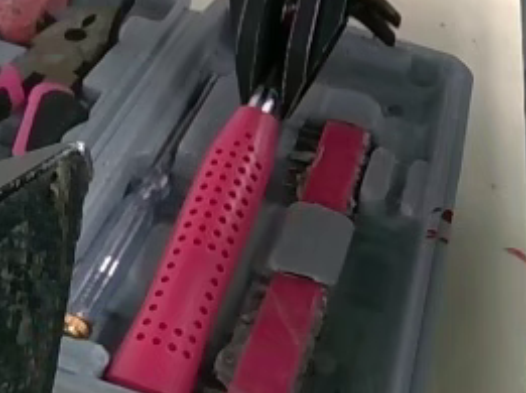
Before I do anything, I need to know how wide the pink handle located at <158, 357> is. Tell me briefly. About 2.1 cm.
